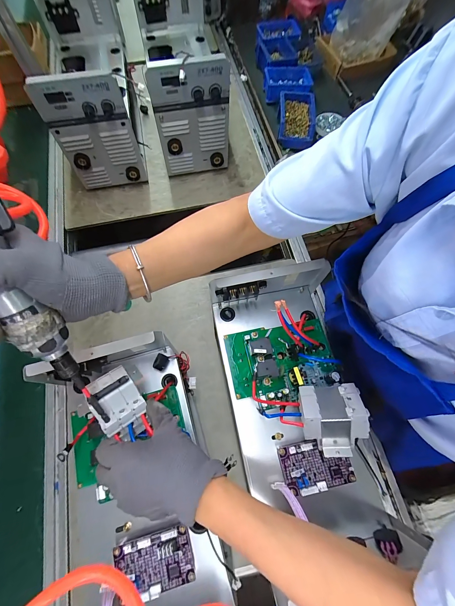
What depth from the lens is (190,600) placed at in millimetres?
353

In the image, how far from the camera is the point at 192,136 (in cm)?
69.2

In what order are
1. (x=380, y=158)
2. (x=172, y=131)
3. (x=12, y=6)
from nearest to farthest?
(x=380, y=158), (x=172, y=131), (x=12, y=6)

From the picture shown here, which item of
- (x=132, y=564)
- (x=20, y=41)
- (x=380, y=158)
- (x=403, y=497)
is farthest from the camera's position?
(x=20, y=41)

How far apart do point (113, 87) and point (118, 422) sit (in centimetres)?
65.4

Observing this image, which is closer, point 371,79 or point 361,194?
point 361,194

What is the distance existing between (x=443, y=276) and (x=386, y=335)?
10.1cm

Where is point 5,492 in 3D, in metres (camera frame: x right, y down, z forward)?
(-0.451, 0.387, 0.505)

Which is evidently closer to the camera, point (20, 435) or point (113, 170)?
point (20, 435)

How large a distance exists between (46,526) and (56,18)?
48.14 inches

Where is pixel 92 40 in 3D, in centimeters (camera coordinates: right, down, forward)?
(-39.6, -76.2, 77.4)

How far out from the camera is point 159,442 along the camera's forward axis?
26.6cm

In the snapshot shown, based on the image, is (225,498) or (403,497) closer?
(225,498)

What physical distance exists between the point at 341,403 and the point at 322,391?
0.029 metres

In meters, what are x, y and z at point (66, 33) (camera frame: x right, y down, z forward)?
(-0.459, -0.760, 0.749)

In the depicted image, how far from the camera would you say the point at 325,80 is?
3.049 feet

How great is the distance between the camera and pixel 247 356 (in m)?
0.423

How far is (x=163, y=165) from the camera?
2.715 ft

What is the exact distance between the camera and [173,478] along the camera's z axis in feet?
0.794

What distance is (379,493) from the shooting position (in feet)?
1.210

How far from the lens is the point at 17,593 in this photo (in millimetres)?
448

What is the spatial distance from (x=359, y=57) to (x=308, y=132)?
1.531 feet

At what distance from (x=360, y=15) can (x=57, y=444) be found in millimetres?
1573
